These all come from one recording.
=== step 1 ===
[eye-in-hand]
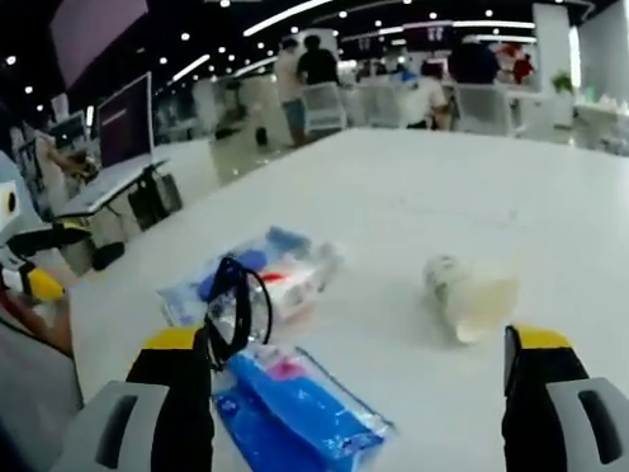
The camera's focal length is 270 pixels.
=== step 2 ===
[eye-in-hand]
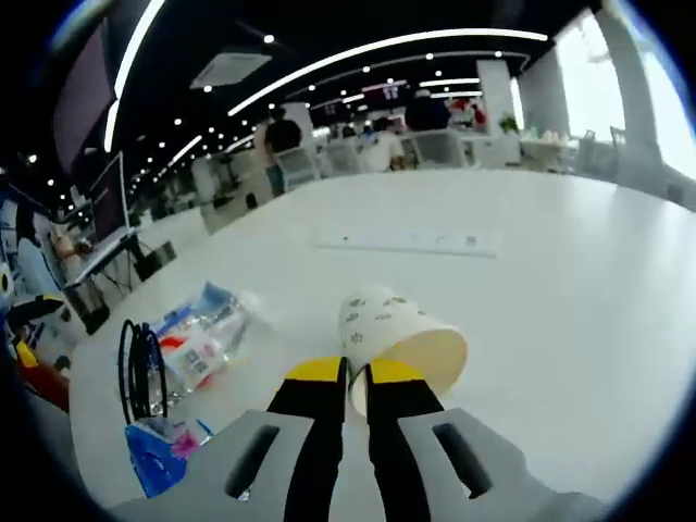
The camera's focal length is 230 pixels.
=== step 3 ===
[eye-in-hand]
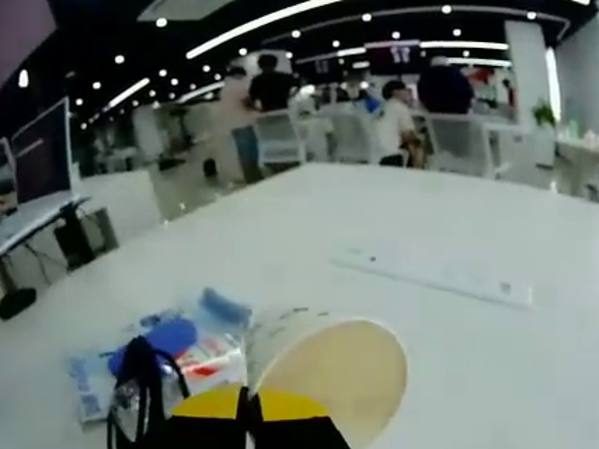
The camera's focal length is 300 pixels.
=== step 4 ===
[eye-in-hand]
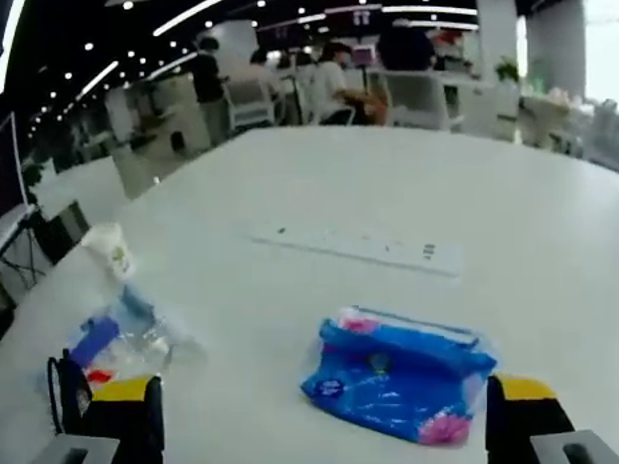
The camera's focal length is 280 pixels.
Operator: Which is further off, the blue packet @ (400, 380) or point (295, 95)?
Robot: Point (295, 95), by depth.
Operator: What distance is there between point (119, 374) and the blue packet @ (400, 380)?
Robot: That's roughly 22.2 cm.
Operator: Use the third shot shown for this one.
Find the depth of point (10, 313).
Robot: It's about 33.4 cm away.
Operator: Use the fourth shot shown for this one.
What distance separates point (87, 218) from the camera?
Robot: Roughly 148.3 cm from the viewpoint.
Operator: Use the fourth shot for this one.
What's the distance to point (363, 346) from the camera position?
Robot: Its depth is about 18.7 cm.
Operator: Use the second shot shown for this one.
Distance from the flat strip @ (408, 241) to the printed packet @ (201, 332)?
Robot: Close to 27.8 cm.
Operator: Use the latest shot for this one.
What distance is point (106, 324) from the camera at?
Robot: Somewhere near 26.6 cm.
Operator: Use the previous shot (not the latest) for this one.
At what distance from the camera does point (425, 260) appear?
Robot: Maybe 39.5 cm.
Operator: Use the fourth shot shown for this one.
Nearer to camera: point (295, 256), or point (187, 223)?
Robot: Point (295, 256) is closer.
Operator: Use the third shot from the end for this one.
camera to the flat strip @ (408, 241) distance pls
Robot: Looks like 32.2 cm.
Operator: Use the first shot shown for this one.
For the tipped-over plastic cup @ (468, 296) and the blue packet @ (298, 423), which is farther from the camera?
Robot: It's the tipped-over plastic cup.
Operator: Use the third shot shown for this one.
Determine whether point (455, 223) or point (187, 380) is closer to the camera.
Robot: That's point (187, 380).
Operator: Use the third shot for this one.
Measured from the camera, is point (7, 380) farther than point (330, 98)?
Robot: No
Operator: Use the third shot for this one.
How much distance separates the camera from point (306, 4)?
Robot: Around 348.3 cm.
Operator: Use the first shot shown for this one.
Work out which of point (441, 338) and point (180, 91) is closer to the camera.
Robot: Point (441, 338), by the look of it.
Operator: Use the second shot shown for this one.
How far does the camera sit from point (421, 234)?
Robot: 33.4 cm, roughly.
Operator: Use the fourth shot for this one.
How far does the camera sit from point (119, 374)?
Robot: Looks like 17.1 cm.
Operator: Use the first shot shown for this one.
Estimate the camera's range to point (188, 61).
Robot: 417.4 cm or so.
